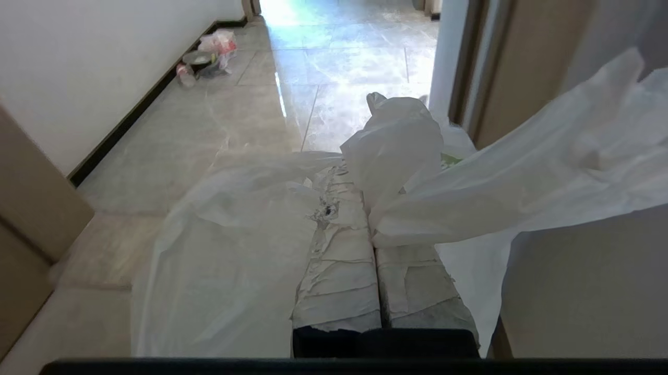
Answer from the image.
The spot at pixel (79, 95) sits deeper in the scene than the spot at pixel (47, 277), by 0.310 m.
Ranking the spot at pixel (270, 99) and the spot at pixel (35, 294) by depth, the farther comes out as the spot at pixel (270, 99).
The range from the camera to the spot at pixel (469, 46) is 0.420 m.
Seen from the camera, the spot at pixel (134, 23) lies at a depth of 1.442 m.
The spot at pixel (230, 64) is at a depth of 1.788 m.
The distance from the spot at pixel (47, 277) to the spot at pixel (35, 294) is 0.053 m.
